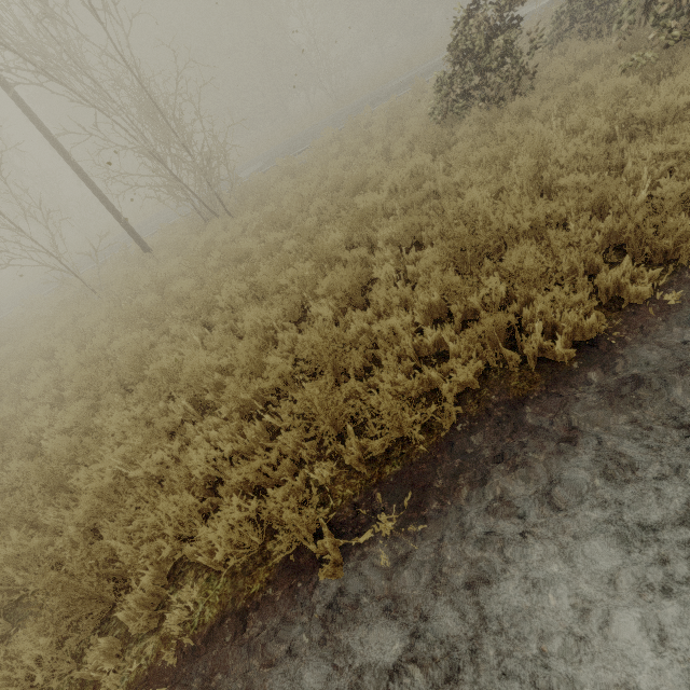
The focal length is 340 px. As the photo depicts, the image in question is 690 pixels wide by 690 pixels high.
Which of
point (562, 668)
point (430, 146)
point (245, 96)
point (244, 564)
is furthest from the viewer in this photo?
point (245, 96)

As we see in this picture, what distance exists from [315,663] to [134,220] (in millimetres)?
32081

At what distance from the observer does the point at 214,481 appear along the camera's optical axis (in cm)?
410

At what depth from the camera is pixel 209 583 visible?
10.6 ft

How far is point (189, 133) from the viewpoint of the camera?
1101cm

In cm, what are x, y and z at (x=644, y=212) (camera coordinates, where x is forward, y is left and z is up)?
(355, -308, 136)

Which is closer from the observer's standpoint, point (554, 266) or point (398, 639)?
point (398, 639)

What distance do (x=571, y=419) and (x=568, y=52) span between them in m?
11.6

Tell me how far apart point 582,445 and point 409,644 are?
79.0 inches

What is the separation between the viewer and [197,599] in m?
3.16

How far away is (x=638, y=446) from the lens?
8.80 feet

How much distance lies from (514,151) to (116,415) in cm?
772

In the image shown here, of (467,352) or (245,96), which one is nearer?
(467,352)

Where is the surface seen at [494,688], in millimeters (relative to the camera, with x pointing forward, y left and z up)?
(2123, -919, -2113)

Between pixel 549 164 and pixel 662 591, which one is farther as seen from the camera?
pixel 549 164

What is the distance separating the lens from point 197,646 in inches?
114

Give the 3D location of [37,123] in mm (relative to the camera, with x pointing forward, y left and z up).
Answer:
(10469, 9340, 6723)

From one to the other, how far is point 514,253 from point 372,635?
4.06 meters

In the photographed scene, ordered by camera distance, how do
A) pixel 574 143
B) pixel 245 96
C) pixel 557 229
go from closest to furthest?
pixel 557 229, pixel 574 143, pixel 245 96

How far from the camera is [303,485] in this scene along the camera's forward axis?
11.5 ft

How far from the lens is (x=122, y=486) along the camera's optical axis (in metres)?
4.39

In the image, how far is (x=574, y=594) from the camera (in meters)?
2.27
